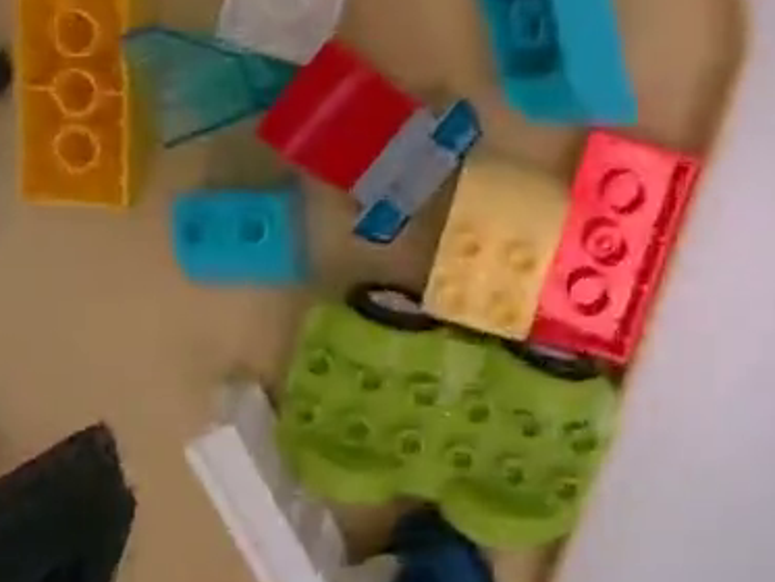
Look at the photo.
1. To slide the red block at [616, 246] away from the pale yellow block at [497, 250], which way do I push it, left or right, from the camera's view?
Right.
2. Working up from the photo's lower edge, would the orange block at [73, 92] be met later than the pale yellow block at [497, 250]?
Yes.
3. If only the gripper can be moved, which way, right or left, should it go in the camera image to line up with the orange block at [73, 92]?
Left.
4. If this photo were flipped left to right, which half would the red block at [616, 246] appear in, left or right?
Left.
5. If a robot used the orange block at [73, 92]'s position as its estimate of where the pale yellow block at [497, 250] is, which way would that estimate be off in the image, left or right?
Left.
